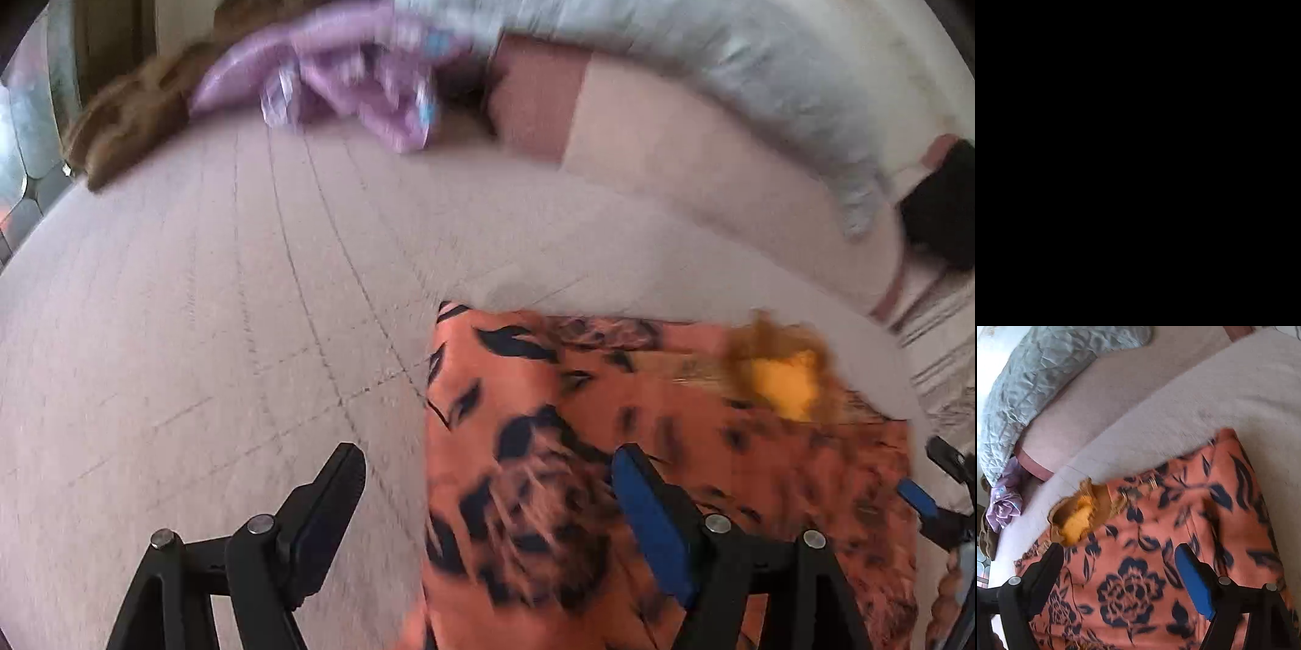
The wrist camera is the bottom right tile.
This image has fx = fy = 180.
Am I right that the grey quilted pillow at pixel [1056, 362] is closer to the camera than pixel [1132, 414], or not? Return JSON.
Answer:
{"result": true}
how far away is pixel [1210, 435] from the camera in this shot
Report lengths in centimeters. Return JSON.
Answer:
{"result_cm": 20.6}
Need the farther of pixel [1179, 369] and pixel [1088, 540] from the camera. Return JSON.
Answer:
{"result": "pixel [1179, 369]"}
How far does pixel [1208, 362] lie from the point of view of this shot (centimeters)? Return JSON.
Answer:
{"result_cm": 27.8}
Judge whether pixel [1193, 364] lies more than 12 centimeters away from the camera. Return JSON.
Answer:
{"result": true}
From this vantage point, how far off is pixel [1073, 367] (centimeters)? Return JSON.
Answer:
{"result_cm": 27.4}
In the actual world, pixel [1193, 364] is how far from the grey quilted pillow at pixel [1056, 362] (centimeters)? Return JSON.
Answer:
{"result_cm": 27.5}
